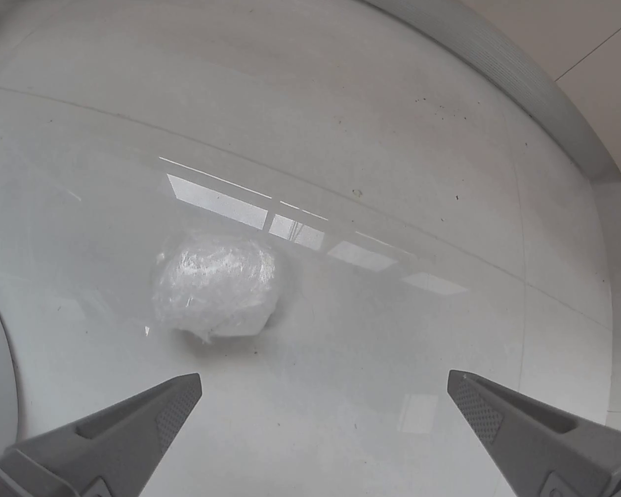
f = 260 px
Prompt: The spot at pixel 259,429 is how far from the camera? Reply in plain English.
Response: Along the camera's viewing axis, the spot at pixel 259,429 is 0.158 meters out.

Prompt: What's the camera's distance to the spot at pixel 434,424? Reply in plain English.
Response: The spot at pixel 434,424 is at a depth of 0.194 meters.

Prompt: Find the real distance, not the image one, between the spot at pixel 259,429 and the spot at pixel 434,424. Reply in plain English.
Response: The distance of the spot at pixel 259,429 from the spot at pixel 434,424 is about 0.160 meters.

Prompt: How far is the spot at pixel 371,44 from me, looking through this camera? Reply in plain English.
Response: The depth of the spot at pixel 371,44 is 0.326 meters.

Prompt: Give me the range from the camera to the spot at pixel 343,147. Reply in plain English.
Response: The estimated depth of the spot at pixel 343,147 from the camera is 0.246 meters.

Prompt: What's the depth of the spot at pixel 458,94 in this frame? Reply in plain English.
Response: The camera is separated from the spot at pixel 458,94 by 0.359 meters.

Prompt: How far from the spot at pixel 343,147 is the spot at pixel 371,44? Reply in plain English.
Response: As the crow flies, the spot at pixel 371,44 to the spot at pixel 343,147 is 0.236 meters.

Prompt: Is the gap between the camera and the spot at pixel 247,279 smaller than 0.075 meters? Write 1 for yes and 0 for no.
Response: 0

